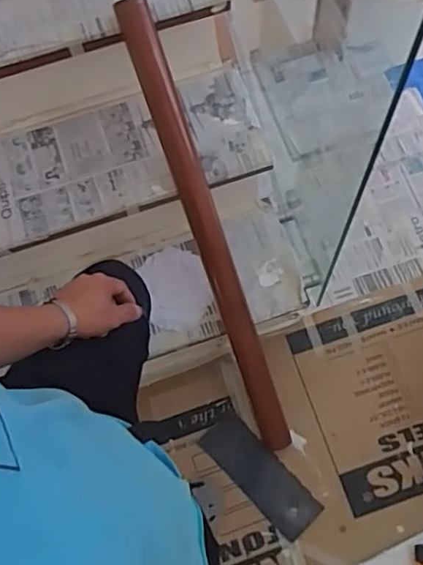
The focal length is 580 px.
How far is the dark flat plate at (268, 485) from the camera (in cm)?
137.3
